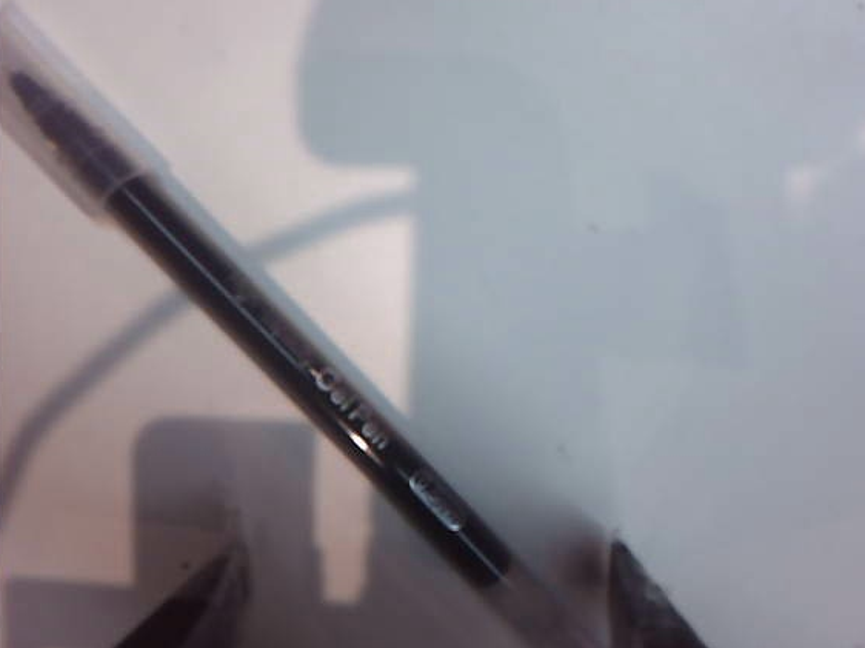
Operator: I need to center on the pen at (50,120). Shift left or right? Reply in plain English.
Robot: The lateral correction needed for the pen at (50,120) is to the left.
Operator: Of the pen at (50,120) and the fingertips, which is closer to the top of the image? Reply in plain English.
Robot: The pen at (50,120) is nearer the top of the image than the fingertips.
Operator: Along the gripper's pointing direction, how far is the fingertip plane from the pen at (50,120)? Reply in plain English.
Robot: The pen at (50,120) lies ahead of the gripper tips, along the gripper axis, by 4.0 cm.
